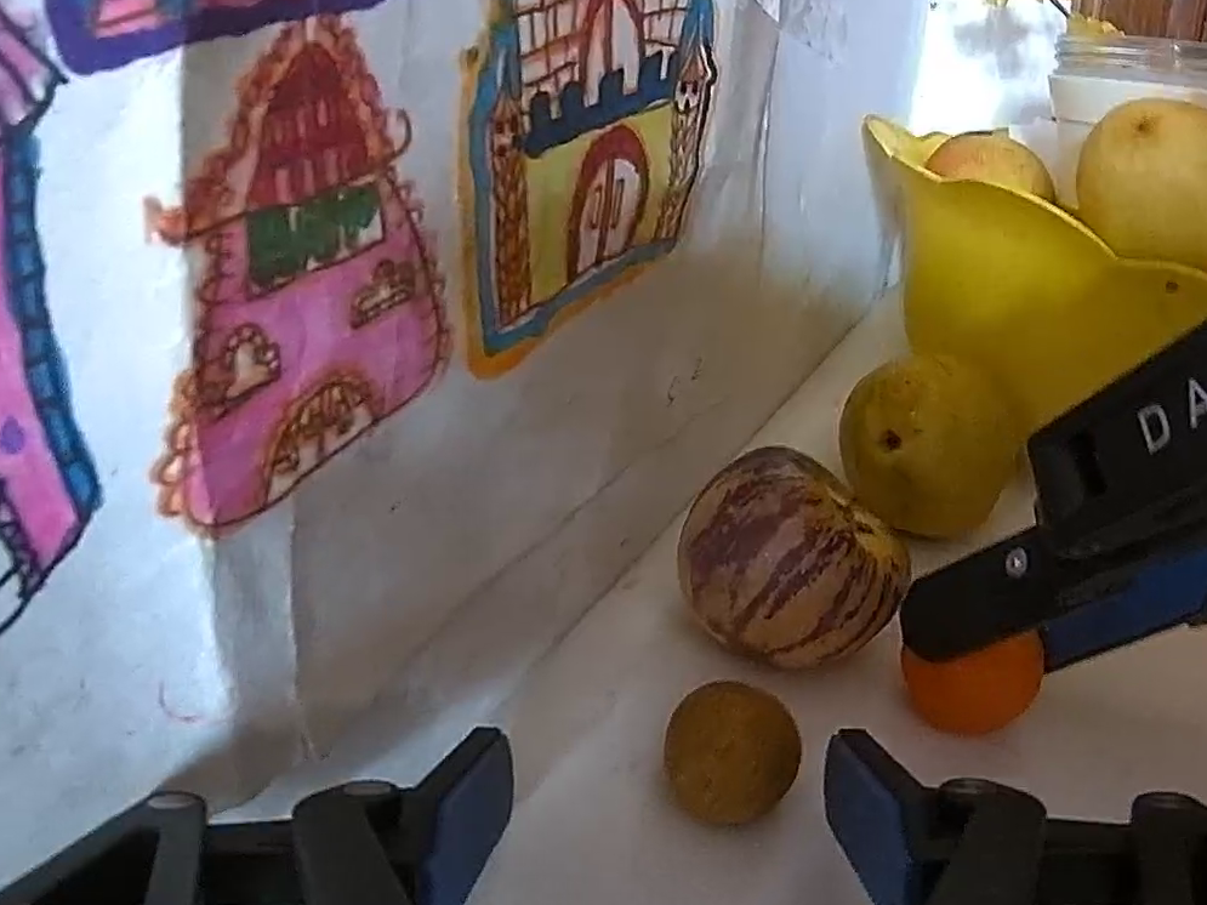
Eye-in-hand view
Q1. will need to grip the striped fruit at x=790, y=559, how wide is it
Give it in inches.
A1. About 1.9 in.

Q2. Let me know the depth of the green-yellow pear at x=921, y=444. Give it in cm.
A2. Around 23.5 cm.

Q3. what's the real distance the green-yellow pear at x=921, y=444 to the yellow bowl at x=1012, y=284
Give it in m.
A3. Around 0.065 m, point to point.

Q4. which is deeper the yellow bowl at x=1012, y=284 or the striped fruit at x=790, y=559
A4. It's the yellow bowl.

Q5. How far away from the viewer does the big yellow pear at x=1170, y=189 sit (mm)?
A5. About 196 mm.

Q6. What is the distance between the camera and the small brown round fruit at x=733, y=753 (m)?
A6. Its depth is about 0.161 m.

